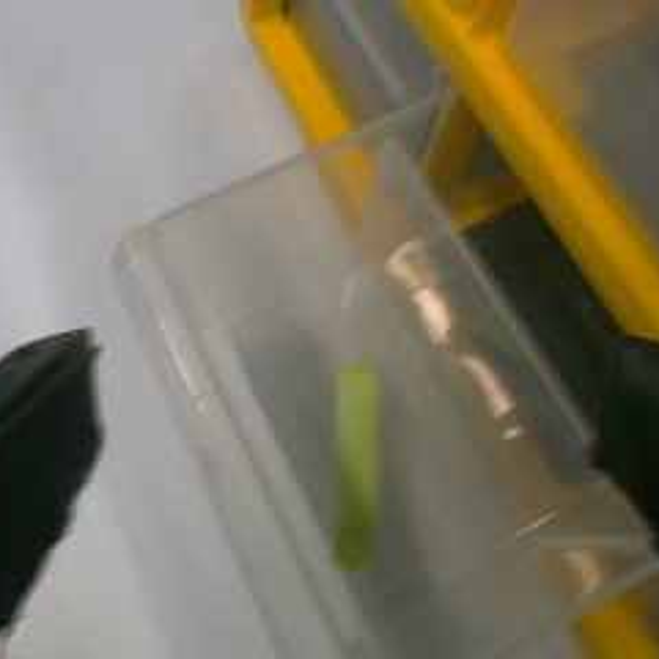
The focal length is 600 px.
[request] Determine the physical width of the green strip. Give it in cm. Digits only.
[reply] 1.4
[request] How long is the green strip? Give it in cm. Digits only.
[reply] 6.6
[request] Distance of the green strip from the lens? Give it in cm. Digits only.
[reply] 19.6
